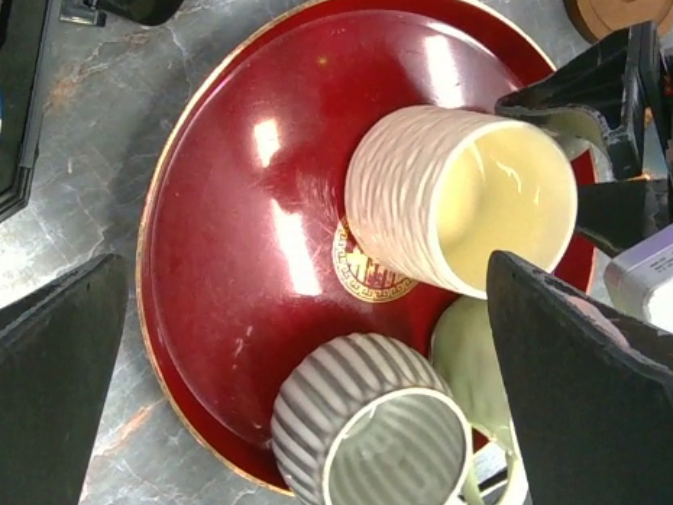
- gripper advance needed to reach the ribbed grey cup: 4 cm.
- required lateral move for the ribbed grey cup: Right.
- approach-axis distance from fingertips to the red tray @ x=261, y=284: 10 cm.
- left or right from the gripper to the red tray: Left.
